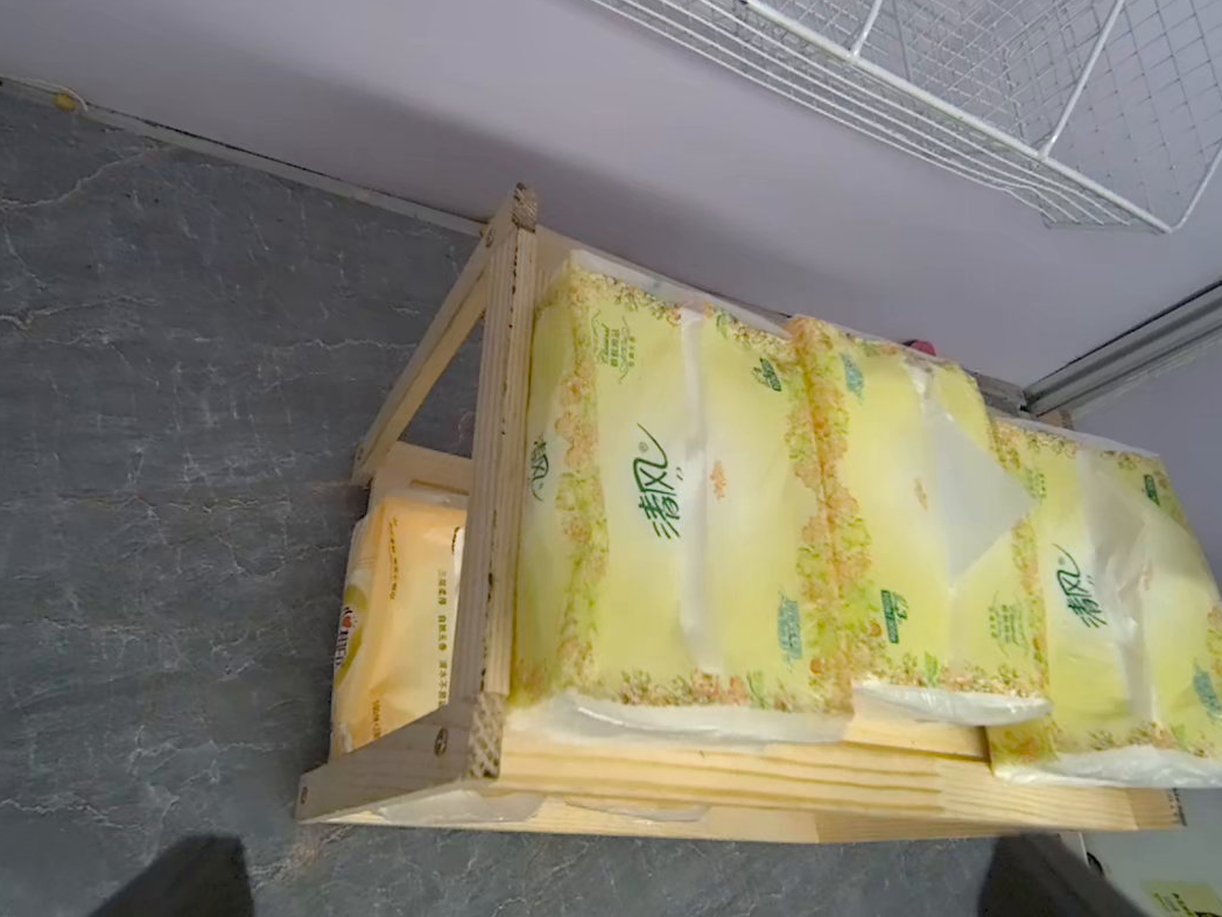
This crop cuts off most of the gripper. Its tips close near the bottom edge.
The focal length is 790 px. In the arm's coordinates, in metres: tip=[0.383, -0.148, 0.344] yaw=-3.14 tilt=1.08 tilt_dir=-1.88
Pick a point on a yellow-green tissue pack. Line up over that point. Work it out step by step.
Yellow-green tissue pack: at (673, 579)
Going straight down, the gripper lands at: (229, 908)
Gap right in the picture ≈ 0.067 m
Gap up in the picture ≈ 0.073 m
Picture right, in the arm's axes = (cos(yaw), sin(yaw)) = (cos(-3.14), sin(-3.14)) = (-1.000, -0.002)
Picture up, in the arm's axes = (-sin(yaw), cos(yaw)) = (0.002, -1.000)
Move = gap right * picture right + gap up * picture up = 0.067 * (-1.000, -0.002) + 0.073 * (0.002, -1.000) = (-0.067, -0.073) m
Goal = tip + move = (0.383, -0.148) + (-0.067, -0.073) = (0.316, -0.221) m
Distance to move = sqrt((-0.067)^2 + (-0.073)^2) = 0.099 m
Lined up before moving (within 0.02 m)? 0.099 >= 0.02, so no
